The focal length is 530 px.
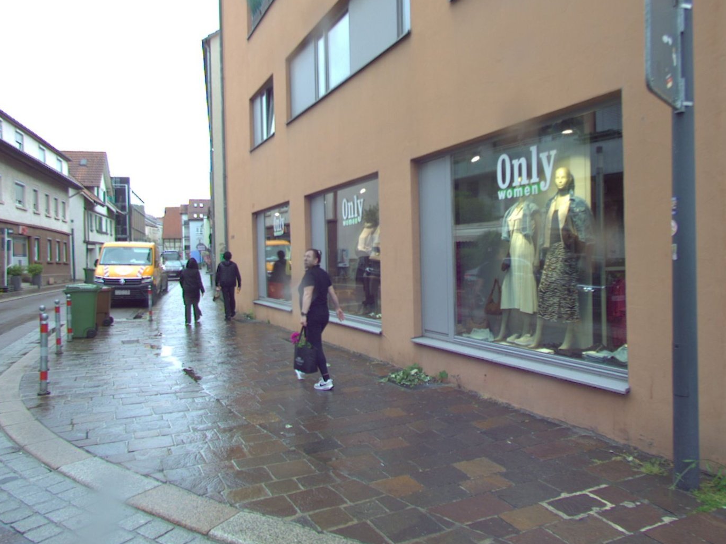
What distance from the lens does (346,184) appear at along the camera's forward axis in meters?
8.72

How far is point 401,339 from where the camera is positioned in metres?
7.04

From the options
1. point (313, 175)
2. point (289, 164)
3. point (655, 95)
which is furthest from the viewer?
point (289, 164)

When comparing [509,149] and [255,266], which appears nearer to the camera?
[509,149]

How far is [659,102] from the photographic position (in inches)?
149

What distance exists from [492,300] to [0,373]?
6936 mm

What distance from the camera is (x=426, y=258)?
21.9 ft

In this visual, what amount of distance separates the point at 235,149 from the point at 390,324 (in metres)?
9.55

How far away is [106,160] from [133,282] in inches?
1444

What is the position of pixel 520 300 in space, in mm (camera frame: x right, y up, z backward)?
(1755, -302, -5987)

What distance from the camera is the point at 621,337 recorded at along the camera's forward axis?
5592 millimetres

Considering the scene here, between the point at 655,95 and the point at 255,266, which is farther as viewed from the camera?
the point at 255,266

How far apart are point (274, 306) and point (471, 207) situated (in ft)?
21.6

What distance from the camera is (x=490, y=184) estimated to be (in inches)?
258

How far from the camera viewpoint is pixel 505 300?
720 centimetres

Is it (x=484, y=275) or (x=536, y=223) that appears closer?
(x=536, y=223)

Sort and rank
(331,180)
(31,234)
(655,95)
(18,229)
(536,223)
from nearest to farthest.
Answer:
(655,95)
(536,223)
(331,180)
(18,229)
(31,234)

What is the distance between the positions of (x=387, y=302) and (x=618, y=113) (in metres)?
3.97

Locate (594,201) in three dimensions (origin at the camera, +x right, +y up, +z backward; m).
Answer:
(2.29, 0.68, -5.32)

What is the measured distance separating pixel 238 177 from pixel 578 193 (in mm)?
11063

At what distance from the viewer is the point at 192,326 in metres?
13.0

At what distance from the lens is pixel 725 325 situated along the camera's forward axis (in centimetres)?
346

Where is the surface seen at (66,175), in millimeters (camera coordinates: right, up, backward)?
(-21519, 6813, -37646)
